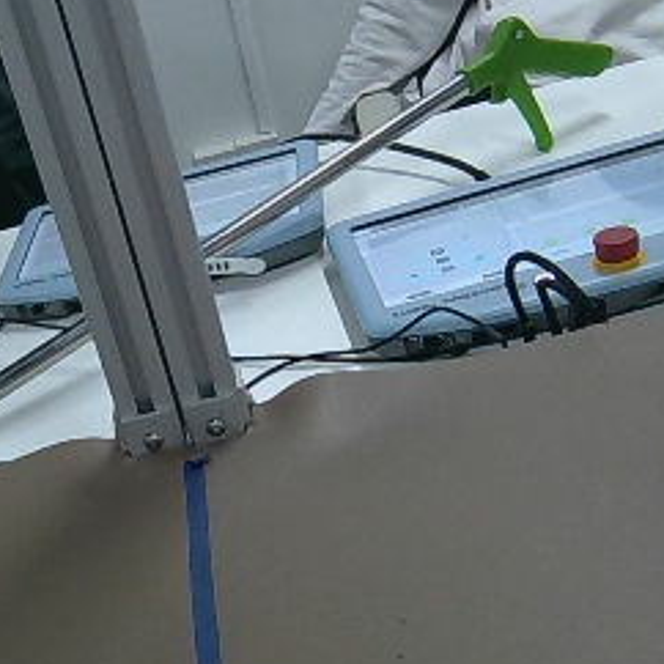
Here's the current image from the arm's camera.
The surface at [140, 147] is 6 inches above the tabletop.
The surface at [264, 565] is 0 inches above the tabletop.
